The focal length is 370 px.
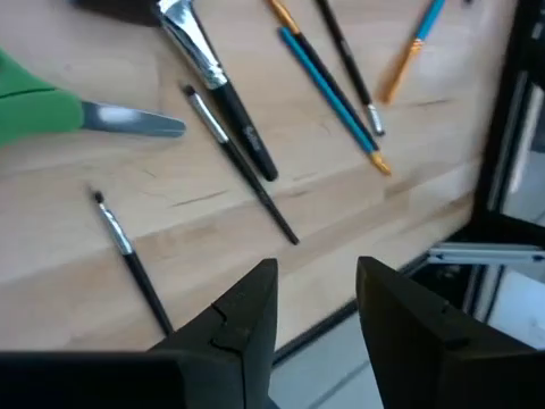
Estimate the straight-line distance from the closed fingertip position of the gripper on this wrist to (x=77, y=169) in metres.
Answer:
0.121

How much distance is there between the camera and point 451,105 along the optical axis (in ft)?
1.210

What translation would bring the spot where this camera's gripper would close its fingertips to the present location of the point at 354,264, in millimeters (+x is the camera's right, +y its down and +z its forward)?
(63, 36, 233)

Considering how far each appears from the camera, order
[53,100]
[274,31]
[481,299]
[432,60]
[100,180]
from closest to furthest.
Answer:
[53,100] → [100,180] → [274,31] → [432,60] → [481,299]

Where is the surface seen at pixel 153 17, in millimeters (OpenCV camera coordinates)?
(-51, -81, 161)

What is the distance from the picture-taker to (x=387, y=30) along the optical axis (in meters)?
0.272

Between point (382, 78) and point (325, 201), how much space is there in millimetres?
106

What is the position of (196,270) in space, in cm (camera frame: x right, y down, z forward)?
(-4.6, 4.1, 22.6)

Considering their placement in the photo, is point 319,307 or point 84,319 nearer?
point 84,319

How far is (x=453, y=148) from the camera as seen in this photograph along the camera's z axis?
15.86 inches

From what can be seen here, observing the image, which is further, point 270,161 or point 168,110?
point 270,161

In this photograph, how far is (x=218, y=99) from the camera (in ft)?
0.637

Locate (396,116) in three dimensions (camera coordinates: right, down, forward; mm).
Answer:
(107, -76, 313)

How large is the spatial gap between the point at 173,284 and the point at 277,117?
11.9 cm

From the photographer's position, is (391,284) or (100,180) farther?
(100,180)

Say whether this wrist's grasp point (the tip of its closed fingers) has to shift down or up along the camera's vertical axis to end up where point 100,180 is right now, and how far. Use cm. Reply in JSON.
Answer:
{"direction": "up", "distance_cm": 3.2}

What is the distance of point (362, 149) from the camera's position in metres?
0.296

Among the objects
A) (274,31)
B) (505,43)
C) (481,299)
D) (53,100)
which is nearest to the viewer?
(53,100)

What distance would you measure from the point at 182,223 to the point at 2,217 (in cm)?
8.2

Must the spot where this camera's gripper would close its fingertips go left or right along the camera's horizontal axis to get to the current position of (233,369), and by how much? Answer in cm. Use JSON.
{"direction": "left", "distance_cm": 1.9}

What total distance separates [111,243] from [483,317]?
643 mm

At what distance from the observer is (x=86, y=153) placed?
16.7 centimetres

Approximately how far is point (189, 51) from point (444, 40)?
0.255m

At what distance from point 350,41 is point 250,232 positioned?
147 mm

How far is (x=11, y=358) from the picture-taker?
3.5cm

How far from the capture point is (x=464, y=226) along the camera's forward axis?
0.498 metres

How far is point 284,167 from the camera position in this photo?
247 mm
